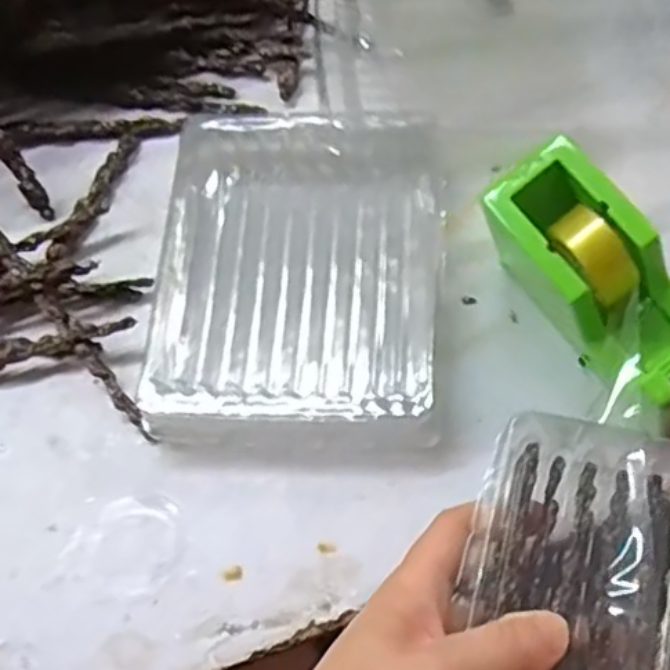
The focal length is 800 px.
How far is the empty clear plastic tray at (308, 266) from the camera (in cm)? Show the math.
Opposite edges: (293, 116), (293, 456)
Real size ≈ 17.6 cm
Size in the image = 456 − 116 = 340 px
Depth = focal length × real size / size in the image = 800 × 17.6 / 340 = 41.4 cm
